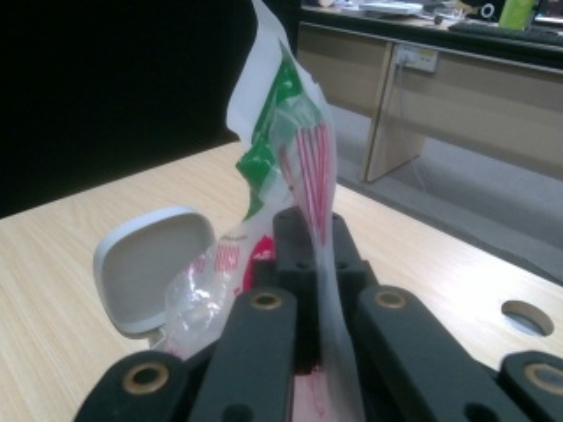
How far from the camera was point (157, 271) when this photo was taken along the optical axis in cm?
22.9

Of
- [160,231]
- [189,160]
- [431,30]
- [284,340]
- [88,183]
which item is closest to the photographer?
[284,340]

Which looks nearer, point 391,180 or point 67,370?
point 67,370

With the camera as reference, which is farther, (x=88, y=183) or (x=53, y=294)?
(x=88, y=183)

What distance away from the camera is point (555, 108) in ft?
4.79

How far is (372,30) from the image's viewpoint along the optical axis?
1625 millimetres

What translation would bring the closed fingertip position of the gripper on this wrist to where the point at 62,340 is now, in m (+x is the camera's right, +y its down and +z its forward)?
(-0.209, 0.114, 0.235)

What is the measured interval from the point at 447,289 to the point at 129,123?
76.0cm

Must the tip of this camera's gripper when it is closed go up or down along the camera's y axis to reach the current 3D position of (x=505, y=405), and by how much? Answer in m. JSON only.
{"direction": "down", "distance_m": 0.018}

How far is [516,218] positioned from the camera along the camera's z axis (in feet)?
6.32

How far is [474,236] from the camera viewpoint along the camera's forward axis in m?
1.78

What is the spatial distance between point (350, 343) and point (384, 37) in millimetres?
1755

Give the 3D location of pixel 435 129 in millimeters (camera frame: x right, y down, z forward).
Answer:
(693, -369, 1746)

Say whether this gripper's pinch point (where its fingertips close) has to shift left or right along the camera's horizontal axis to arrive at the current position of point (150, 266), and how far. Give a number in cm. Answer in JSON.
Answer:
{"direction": "left", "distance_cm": 8.2}

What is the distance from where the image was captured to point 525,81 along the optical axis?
146.5cm

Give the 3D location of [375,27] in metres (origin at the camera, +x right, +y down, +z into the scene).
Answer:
(0.393, -0.770, 1.610)

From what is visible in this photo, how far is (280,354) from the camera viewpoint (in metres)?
0.06

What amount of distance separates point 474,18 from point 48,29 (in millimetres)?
1933

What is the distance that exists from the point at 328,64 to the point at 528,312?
1700 millimetres

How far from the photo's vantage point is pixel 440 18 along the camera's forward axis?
169.2 centimetres

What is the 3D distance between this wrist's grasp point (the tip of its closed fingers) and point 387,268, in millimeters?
388

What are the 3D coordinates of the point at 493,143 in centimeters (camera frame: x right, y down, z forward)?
(89.3, -28.6, 163.7)

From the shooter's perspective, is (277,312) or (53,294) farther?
(53,294)

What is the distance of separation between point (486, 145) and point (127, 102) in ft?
4.80

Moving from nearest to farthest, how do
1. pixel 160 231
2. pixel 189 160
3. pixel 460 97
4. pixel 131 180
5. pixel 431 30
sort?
pixel 160 231
pixel 131 180
pixel 189 160
pixel 431 30
pixel 460 97

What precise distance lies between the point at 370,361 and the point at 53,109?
860 millimetres

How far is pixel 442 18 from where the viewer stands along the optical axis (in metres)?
1.70
